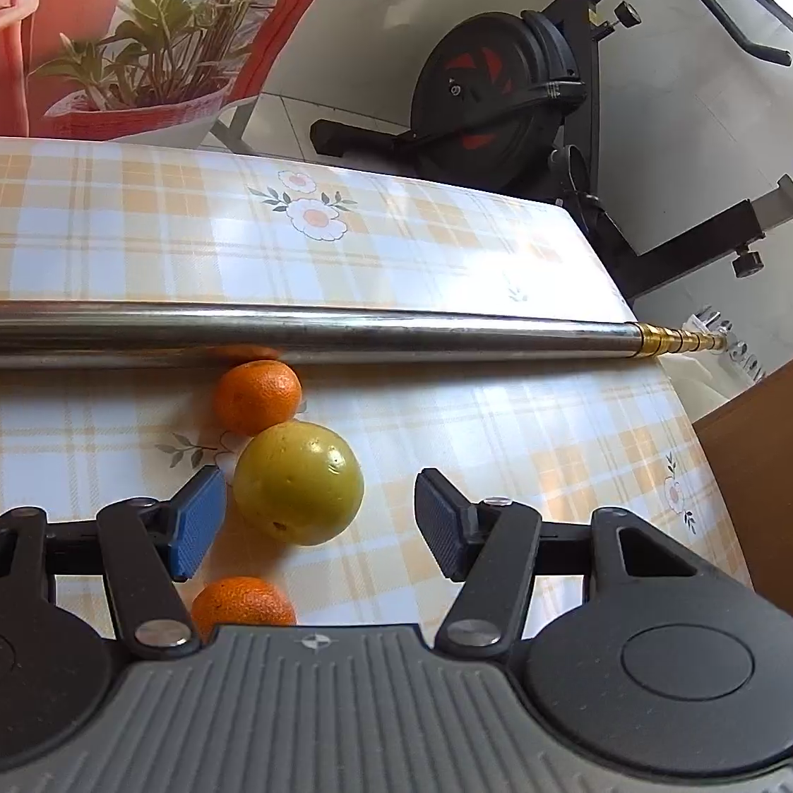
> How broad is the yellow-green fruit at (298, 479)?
around 4.6 cm
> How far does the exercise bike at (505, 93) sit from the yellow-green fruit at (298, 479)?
around 105.8 cm
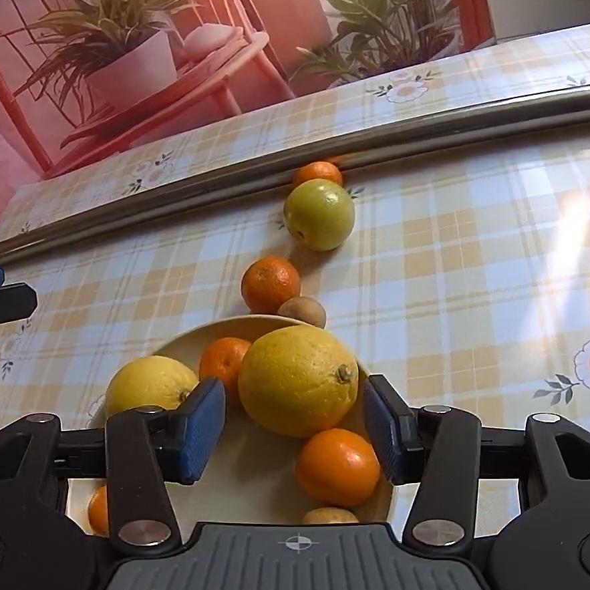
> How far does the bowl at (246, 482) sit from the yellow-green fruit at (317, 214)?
around 16.6 cm
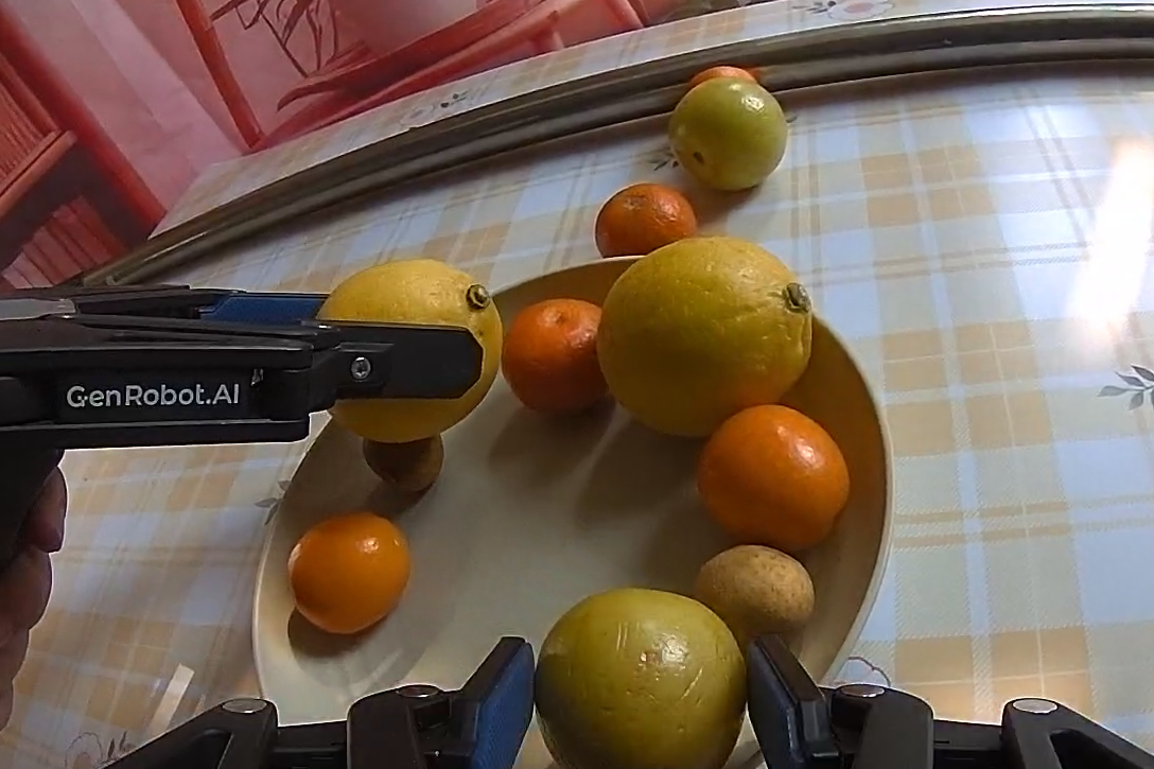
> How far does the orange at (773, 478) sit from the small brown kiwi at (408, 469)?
around 12.1 cm
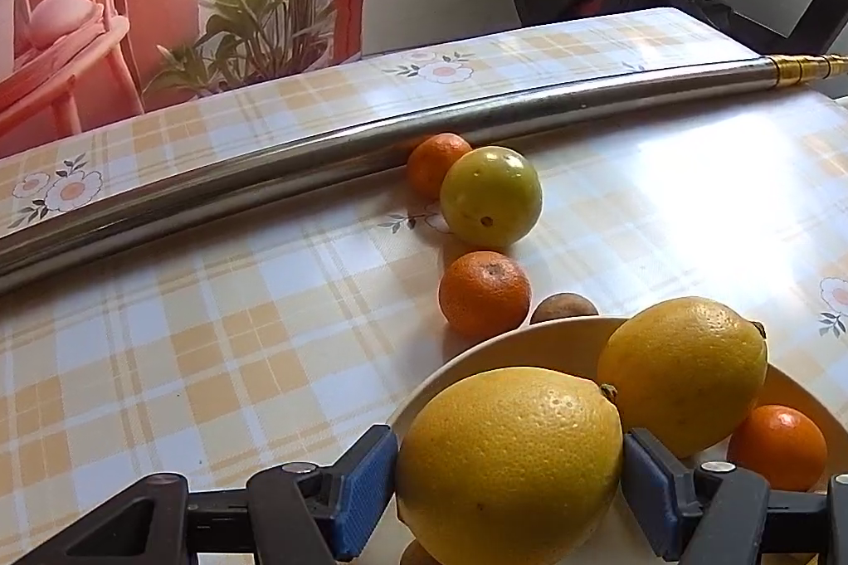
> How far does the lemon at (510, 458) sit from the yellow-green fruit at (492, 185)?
around 17.0 cm
